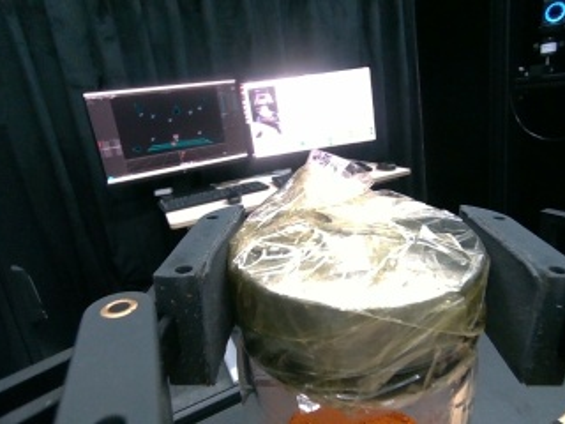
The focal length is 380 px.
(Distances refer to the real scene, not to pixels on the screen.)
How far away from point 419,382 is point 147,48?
221.3 centimetres

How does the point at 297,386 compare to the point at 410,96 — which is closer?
the point at 297,386

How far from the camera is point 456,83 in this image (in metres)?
1.273

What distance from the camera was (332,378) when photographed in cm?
7.0

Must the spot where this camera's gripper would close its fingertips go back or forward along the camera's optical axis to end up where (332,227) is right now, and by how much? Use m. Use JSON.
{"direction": "back", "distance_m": 0.026}

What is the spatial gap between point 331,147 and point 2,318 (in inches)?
60.29

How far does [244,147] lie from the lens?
206.1 centimetres

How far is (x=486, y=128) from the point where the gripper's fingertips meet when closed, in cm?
145.6

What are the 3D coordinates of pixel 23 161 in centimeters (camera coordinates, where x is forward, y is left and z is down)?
(186.1, 119.1, -23.3)

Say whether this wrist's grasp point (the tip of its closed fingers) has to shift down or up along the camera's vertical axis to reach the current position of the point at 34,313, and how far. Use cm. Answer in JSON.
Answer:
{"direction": "down", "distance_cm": 33.3}

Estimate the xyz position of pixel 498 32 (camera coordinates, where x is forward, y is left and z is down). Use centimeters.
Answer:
(121.6, -72.0, -59.7)

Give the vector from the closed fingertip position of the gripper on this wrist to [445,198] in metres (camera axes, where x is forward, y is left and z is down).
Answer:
(1.261, -0.586, -0.057)

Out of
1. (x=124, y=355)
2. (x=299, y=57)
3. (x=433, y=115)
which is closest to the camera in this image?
(x=124, y=355)

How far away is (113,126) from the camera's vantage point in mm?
1786

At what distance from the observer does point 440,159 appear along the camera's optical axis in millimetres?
1335

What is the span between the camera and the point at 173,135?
190.2 centimetres

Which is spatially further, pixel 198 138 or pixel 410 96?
pixel 410 96

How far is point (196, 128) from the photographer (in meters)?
1.943

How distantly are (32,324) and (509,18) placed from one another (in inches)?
74.20

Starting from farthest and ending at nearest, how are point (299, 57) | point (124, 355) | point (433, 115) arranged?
point (299, 57) > point (433, 115) > point (124, 355)

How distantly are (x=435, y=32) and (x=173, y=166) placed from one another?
1.297 metres

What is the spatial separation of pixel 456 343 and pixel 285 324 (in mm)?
33

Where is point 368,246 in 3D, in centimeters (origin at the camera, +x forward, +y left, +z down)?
(8.0, -1.8, 0.7)

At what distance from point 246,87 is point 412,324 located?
6.748ft

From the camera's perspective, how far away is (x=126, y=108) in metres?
1.798

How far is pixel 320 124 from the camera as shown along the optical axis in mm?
2007
